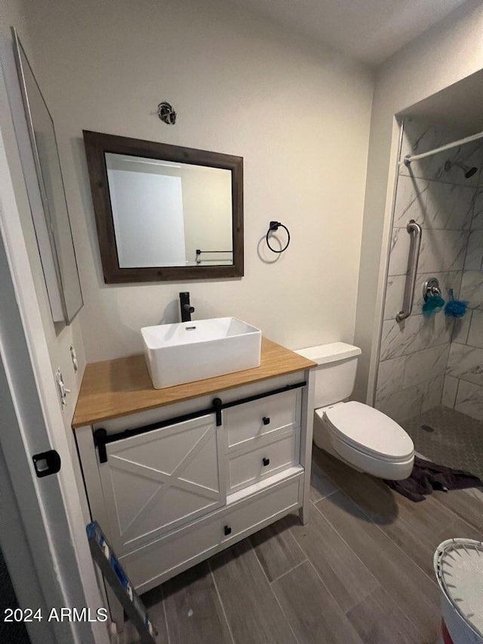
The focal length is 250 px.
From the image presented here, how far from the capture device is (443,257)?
6.40ft

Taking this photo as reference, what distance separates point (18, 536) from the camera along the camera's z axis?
55 centimetres

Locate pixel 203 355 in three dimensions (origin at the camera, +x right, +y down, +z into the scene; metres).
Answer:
(-0.15, 0.13, 0.98)

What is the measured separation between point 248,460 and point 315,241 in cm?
134

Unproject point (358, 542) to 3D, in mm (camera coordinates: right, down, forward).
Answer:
(585, 1098, 1251)

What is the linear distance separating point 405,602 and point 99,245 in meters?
1.98

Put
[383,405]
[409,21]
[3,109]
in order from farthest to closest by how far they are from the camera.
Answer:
[383,405], [409,21], [3,109]

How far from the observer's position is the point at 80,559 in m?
0.61

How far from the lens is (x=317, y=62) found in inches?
55.2

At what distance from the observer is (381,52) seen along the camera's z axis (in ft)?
4.75

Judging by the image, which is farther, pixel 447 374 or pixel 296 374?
pixel 447 374

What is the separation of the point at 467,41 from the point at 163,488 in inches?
93.5

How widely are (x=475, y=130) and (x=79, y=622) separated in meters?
3.14

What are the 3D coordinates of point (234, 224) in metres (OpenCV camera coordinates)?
(-0.04, -0.53, 1.36)

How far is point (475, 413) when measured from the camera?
7.04 feet

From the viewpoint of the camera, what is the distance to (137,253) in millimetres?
1206

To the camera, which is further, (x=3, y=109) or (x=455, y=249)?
(x=455, y=249)

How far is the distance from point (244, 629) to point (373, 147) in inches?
101

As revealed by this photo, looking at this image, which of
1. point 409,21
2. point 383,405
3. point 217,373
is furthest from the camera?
point 383,405

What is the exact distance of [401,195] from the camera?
1.63m

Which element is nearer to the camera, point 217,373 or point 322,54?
point 217,373

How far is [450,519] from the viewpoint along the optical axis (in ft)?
4.43

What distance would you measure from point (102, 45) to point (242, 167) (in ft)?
2.34
